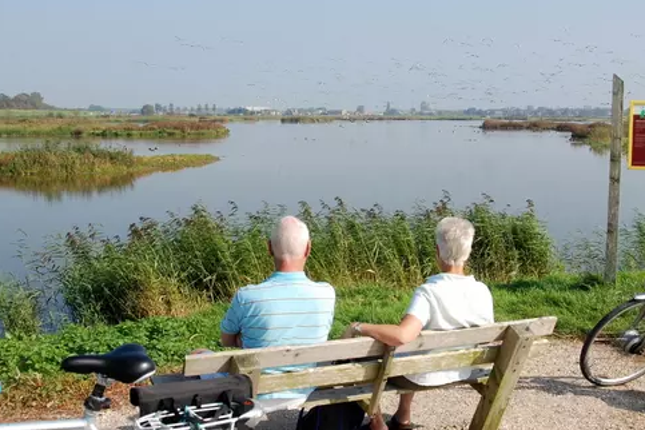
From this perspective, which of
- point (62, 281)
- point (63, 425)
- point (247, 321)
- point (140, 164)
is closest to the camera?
point (63, 425)

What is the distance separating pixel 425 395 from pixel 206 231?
226 inches

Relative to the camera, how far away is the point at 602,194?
23.1 meters

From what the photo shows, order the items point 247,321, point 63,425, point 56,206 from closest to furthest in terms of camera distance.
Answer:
point 63,425 < point 247,321 < point 56,206

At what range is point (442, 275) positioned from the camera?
409 cm

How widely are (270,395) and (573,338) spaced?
3.54 metres

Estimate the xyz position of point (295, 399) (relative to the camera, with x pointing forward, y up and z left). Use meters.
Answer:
(3.80, -0.88, 0.13)

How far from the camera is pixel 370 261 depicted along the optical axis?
34.1 ft

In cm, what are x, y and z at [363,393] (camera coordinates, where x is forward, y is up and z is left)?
(398, -89, -21)

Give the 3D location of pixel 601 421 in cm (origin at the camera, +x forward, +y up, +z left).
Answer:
(470, -122, -166)

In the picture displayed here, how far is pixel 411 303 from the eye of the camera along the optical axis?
397cm

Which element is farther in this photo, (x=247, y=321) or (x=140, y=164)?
(x=140, y=164)

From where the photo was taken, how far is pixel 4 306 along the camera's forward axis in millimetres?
9600

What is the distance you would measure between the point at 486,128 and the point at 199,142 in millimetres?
28278

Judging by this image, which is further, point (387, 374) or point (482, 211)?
point (482, 211)

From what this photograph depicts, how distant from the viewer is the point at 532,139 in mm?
56609

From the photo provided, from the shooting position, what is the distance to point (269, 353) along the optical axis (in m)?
3.53

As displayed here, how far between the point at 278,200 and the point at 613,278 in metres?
13.4

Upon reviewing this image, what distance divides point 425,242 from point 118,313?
4112 mm

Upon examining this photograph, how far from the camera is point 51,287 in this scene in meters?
11.3

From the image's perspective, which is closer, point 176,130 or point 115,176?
point 115,176

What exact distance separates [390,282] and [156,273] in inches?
113

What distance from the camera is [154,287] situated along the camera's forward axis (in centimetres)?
951
